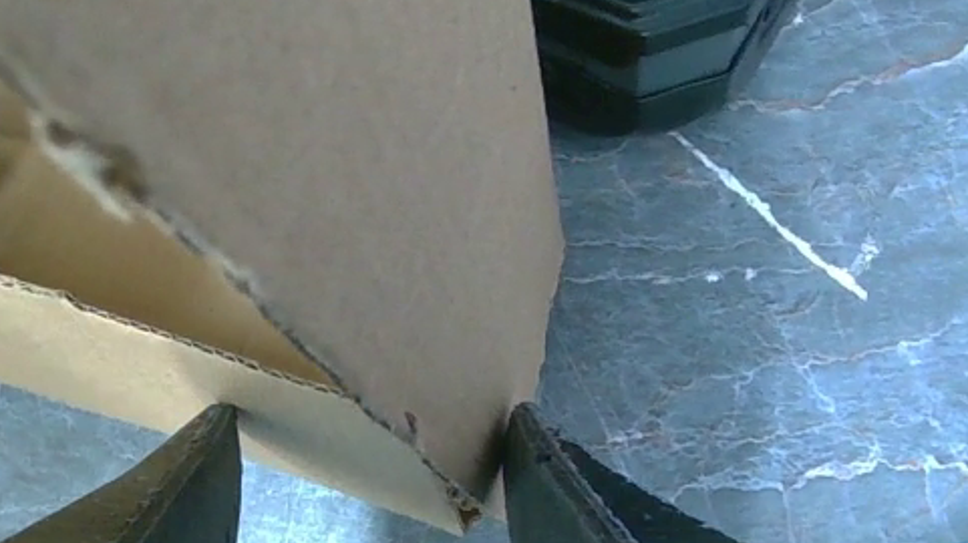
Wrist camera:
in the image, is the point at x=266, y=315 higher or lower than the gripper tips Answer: higher
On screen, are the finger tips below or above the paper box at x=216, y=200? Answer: below
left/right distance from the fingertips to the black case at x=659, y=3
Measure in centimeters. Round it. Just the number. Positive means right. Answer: 4
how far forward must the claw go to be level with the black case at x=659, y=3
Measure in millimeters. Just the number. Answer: 40
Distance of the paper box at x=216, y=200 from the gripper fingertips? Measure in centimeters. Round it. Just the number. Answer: 9
